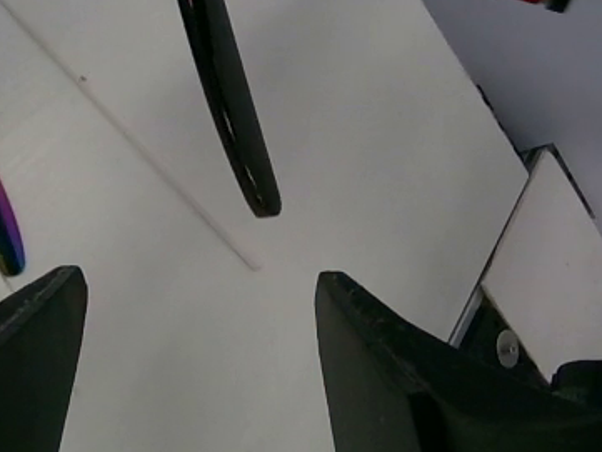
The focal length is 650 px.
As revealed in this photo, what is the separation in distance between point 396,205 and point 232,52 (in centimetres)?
32.3

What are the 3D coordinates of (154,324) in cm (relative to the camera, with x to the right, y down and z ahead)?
(-7.6, 5.1, 33.1)

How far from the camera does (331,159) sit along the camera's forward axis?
0.438 metres

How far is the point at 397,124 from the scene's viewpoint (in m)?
0.492

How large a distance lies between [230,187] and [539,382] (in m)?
0.324

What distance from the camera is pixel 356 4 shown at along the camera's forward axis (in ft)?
1.580

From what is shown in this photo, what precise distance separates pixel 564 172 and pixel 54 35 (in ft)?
1.618

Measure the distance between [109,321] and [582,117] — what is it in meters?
0.466

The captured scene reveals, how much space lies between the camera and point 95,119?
0.326 meters

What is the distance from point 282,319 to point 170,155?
0.384 feet

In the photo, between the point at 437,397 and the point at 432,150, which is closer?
the point at 437,397

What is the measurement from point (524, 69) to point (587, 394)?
1.017ft

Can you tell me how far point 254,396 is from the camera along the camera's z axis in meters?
0.367

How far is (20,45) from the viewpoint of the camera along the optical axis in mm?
304

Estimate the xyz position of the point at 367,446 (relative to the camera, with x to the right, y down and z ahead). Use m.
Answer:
(0.010, 0.034, 0.104)

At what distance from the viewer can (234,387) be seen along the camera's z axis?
1.178 feet

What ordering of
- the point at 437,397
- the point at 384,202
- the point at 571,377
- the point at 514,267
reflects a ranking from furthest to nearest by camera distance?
the point at 514,267 → the point at 384,202 → the point at 571,377 → the point at 437,397

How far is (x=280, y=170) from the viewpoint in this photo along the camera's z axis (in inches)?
16.03

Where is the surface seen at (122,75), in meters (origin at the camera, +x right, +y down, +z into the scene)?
(-0.096, -0.081, 0.341)

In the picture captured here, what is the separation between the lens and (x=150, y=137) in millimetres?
347

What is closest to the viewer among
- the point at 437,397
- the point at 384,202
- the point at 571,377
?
the point at 437,397

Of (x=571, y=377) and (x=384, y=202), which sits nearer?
(x=571, y=377)

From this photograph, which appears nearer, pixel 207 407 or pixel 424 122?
pixel 207 407
